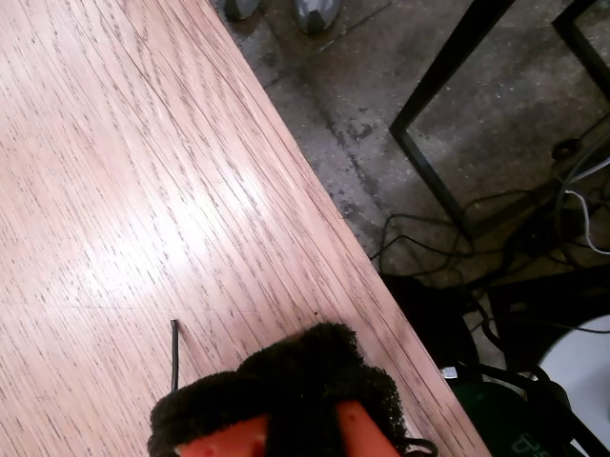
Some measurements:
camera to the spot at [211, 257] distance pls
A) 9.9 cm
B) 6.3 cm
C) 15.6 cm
A
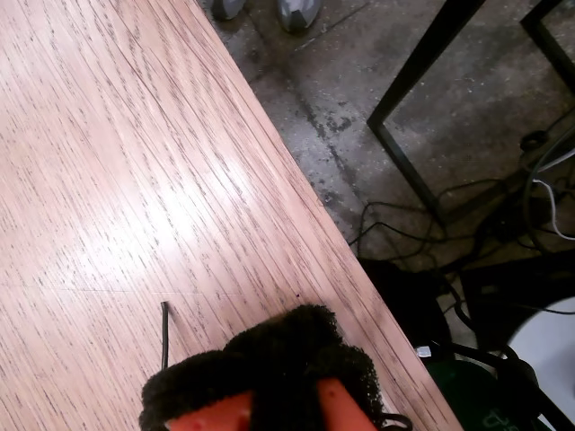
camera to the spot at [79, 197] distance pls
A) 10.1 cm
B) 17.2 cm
A
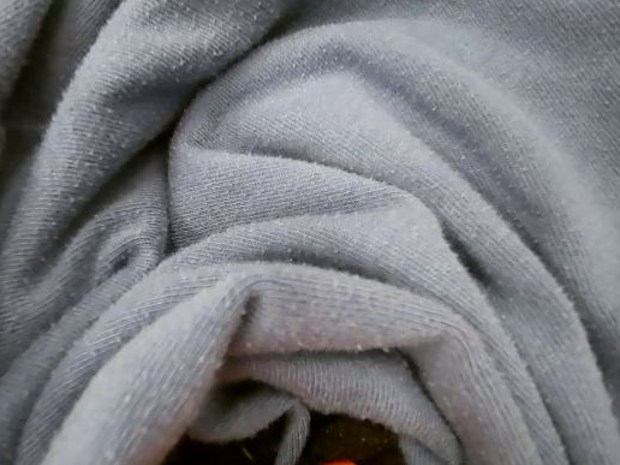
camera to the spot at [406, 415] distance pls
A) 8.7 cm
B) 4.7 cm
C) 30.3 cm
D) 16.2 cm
A
